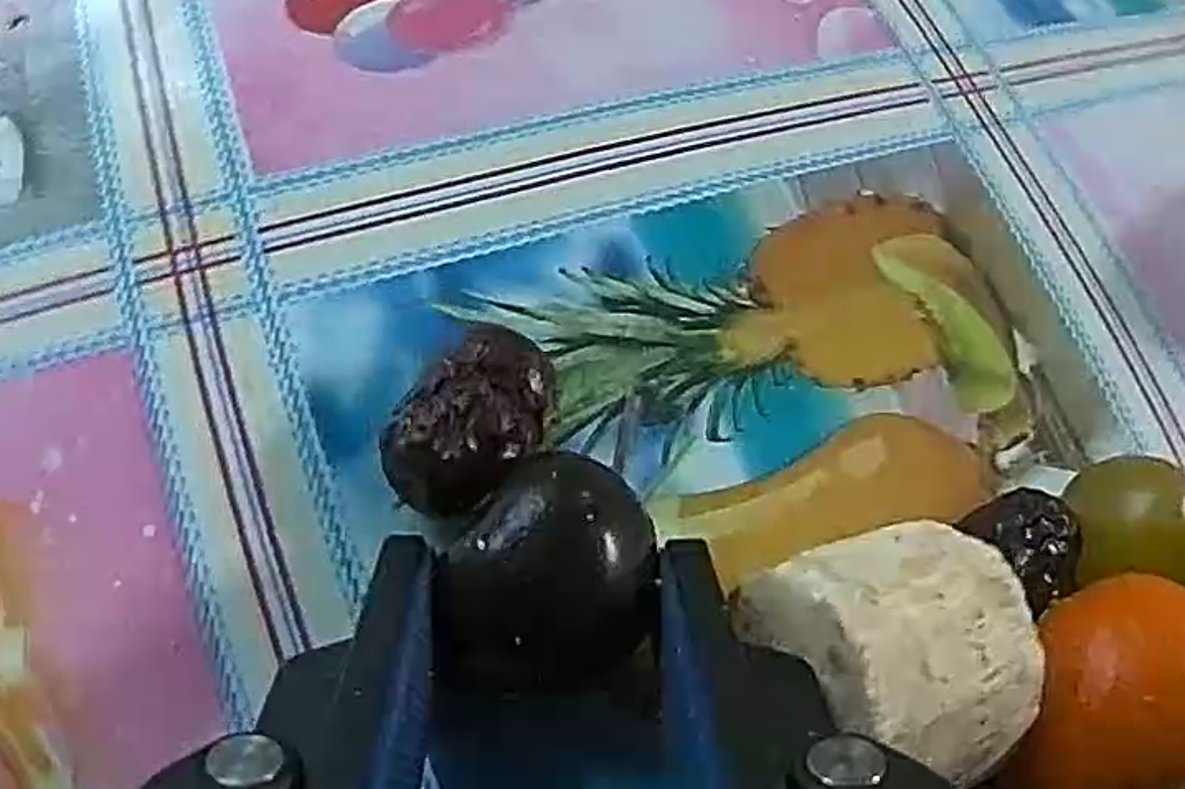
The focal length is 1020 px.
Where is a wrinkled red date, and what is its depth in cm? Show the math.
Position in the image: (469, 418)
Opposite edges: (400, 497), (540, 350)
Size in the image = √((540 − 400)² + (497 − 350)²) = 203 px
Actual size ≈ 2.6 cm
Distance from the camera = focal length × actual size / size in the image = 1020 × 2.6 / 203 = 13.1 cm
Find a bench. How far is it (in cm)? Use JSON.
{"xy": [557, 114], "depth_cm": 17.0}
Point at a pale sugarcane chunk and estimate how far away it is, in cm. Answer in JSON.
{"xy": [895, 644], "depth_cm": 9.9}
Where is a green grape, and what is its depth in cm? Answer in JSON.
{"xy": [1139, 517], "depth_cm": 12.5}
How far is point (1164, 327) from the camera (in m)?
0.170
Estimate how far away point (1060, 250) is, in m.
0.175
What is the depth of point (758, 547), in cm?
13.9
